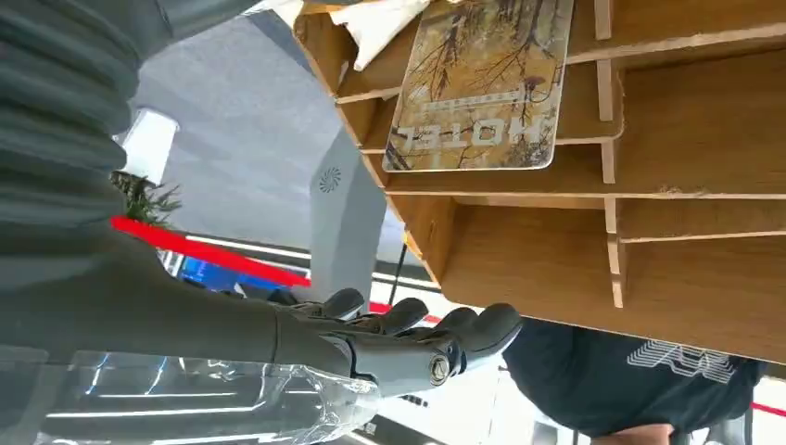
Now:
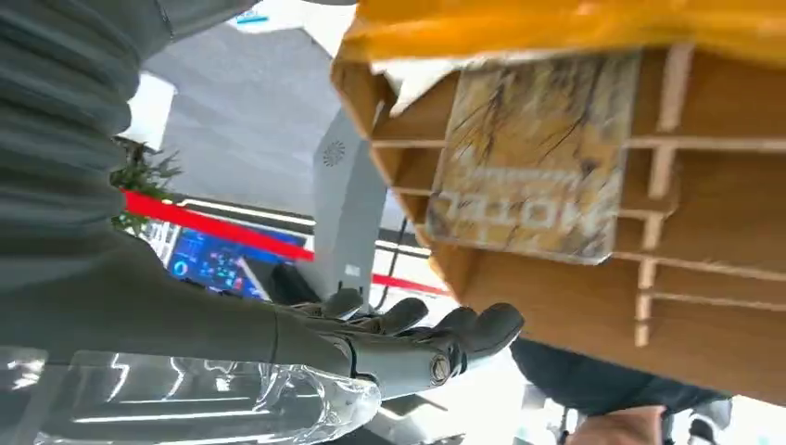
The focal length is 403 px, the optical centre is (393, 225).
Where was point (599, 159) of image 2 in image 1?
[542, 77]
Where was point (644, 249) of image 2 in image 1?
[604, 185]
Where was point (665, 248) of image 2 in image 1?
[624, 183]
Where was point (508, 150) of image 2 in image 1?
[459, 83]
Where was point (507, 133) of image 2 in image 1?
[458, 68]
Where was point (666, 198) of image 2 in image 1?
[614, 118]
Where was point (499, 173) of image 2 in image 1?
[450, 104]
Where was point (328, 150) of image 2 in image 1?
[325, 177]
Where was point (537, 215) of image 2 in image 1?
[485, 134]
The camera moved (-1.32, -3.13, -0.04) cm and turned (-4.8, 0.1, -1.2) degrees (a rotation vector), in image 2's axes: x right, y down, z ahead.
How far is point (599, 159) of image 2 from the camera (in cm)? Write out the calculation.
Same point in image 1: (542, 77)
Lens distortion: small
Without the rotation = (542, 77) rotated by (4.8, -0.1, 1.2) degrees = (550, 41)
Parallax in y = 41 - 159 = -118 px
Pixels from centre = 41 - 225 = -184 px
Depth = (focal length × move down - pixels from centre × move ahead) / parallax = (403 × (-3.13) - (-184) × (-0.04)) / (-118) = (-1261.39 - 7.36) / (-118) = -1268.75 / (-118) = 10.8 cm
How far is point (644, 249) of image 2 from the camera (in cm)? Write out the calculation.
Same point in image 1: (604, 185)
Lens distortion: small
Without the rotation = (604, 185) rotated by (4.8, -0.1, 1.2) degrees = (607, 155)
Parallax in y = 155 - 249 = -94 px
Pixels from centre = 155 - 225 = -70 px
Depth = (focal length × move down - pixels from centre × move ahead) / parallax = (403 × (-3.13) - (-70) × (-0.04)) / (-94) = (-1261.39 - 2.8) / (-94) = -1264.19 / (-94) = 13.4 cm
